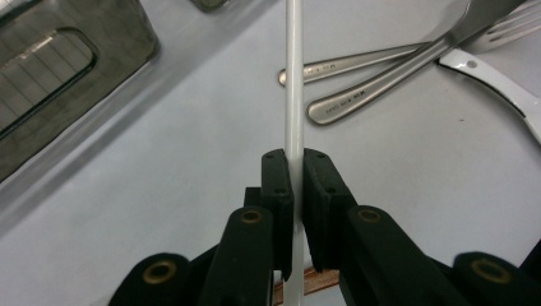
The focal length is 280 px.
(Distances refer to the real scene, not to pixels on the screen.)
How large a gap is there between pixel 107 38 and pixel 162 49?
0.150 feet

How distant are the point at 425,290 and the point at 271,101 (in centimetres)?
14.7

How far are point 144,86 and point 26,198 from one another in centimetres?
9.2

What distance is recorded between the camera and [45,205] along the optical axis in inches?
6.18

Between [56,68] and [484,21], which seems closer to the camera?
[56,68]

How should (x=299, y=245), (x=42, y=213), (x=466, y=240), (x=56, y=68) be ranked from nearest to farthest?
(x=299, y=245), (x=56, y=68), (x=42, y=213), (x=466, y=240)

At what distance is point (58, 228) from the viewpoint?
0.512 feet

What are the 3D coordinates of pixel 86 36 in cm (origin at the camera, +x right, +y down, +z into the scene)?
(-8.3, -5.3, 12.3)

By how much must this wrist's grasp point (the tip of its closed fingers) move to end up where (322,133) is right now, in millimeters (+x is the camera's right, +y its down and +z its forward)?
(24, -21, 67)

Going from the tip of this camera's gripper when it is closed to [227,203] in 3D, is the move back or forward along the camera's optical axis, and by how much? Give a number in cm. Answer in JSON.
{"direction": "forward", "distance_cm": 5.5}

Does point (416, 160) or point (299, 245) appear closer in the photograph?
point (299, 245)

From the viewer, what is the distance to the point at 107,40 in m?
0.135

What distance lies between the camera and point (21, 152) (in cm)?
14.7

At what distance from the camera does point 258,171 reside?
0.173 meters

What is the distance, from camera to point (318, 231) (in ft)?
0.253

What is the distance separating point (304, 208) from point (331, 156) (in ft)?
0.310

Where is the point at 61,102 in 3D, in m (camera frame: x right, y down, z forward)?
(-0.109, -0.026, 0.143)

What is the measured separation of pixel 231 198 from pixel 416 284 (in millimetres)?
130

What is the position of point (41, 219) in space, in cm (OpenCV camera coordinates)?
(-13.0, 3.8, 15.6)

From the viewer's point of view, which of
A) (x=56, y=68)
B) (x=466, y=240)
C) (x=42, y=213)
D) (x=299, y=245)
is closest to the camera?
(x=299, y=245)

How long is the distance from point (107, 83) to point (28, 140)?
0.050 m

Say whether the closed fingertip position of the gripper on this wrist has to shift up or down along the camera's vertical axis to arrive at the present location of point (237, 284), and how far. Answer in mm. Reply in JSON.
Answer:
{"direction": "down", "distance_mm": 16}

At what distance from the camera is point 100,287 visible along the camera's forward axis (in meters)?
0.154

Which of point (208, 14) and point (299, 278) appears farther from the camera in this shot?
point (208, 14)

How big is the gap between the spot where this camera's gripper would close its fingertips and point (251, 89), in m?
0.085

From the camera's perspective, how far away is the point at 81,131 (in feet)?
0.540

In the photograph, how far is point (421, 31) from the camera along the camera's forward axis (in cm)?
19.9
